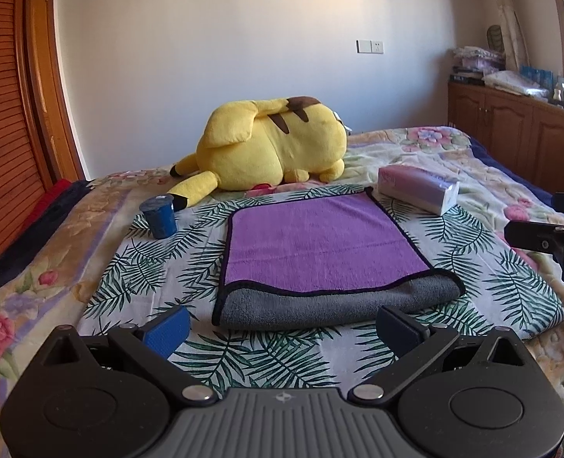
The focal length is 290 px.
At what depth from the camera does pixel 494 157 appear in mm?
1321

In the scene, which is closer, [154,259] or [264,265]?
[264,265]

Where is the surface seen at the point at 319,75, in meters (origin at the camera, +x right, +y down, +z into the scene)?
(0.217, -0.906, 1.532)

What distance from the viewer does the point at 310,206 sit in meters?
0.550

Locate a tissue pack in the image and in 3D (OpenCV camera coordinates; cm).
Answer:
(418, 189), at (26.0, -7.7, 50.6)

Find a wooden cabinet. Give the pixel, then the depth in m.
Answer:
[515, 135], 1.091 m

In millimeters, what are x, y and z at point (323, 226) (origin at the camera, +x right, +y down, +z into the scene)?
(71, -5, 486)

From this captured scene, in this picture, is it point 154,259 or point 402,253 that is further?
point 154,259

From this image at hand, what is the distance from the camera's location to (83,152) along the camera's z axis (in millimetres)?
1558

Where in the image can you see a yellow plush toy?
(275,147)

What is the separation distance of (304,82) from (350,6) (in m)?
0.594

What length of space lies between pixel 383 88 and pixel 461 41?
0.770 m

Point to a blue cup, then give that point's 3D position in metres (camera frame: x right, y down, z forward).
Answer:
[159,216], at (-0.220, -0.023, 0.487)

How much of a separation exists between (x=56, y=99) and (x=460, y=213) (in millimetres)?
2033

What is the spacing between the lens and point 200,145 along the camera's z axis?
0.673 metres

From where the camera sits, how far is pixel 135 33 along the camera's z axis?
1.252 metres

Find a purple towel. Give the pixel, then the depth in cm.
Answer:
[317,240], 44.9 cm

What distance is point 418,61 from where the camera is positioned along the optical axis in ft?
4.905

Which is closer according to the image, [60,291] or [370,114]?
[60,291]

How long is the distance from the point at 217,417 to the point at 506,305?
0.381m

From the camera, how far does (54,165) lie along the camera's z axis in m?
0.688

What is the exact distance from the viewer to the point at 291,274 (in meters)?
0.386
